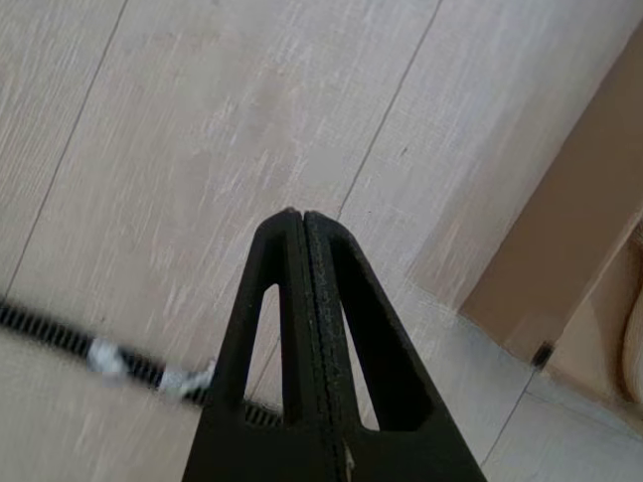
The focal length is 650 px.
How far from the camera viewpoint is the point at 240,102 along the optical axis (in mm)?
473

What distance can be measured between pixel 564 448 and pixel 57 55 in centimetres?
50.6

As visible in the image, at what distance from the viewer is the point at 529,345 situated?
0.44m

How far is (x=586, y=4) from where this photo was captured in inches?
19.67

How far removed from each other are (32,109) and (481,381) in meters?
0.41

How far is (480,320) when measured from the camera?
1.621 feet

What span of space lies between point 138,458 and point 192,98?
0.29 metres

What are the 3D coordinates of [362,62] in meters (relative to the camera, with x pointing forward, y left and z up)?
(0.482, -0.027, 0.132)

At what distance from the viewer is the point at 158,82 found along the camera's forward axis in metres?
0.46

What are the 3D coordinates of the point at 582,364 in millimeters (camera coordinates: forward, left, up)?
(524, -202, -97)

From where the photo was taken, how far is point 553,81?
50.5cm

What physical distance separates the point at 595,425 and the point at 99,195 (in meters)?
0.44

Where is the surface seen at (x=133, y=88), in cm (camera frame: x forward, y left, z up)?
(46.0, 13.9, 11.2)

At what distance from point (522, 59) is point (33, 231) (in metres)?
0.39

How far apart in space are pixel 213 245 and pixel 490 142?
225mm

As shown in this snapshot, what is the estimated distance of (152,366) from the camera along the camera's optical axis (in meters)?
0.49

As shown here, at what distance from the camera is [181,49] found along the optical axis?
1.512 ft

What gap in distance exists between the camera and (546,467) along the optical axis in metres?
0.54
